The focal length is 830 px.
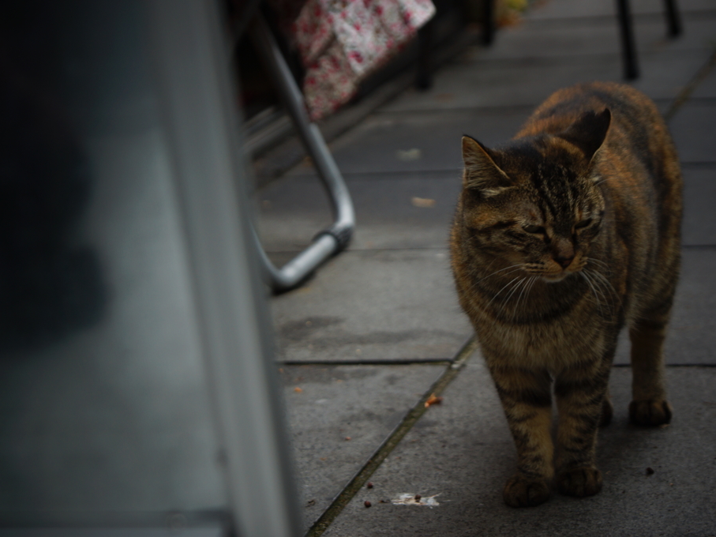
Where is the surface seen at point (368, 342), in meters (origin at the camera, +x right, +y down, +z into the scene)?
(0.05, 0.34, 3.78)

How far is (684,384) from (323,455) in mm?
1406

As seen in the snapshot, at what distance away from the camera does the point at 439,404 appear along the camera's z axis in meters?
3.19

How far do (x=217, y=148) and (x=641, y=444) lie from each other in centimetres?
212

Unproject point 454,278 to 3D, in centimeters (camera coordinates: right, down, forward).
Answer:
(33, 3, 279)

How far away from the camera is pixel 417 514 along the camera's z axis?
2.52m

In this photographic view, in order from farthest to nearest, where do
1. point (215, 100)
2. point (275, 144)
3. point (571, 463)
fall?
point (275, 144) > point (571, 463) > point (215, 100)

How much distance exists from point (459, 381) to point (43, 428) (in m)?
2.20

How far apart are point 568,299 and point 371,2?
2582 mm

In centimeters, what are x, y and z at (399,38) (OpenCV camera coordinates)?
(23, -127, 457)

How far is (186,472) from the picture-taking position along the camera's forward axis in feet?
4.42

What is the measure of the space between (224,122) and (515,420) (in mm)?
1682

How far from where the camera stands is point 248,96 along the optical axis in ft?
22.3

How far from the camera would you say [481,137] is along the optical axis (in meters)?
6.25

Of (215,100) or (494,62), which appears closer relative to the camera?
(215,100)

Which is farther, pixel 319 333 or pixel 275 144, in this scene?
pixel 275 144

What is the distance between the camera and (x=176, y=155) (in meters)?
1.23

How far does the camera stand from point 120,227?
1303mm

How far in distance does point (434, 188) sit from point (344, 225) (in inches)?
39.7

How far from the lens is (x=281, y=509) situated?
52.9 inches

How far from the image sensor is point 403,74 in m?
8.31

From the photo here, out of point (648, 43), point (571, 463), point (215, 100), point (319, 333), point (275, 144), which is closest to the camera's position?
point (215, 100)

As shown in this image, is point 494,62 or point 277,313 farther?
point 494,62
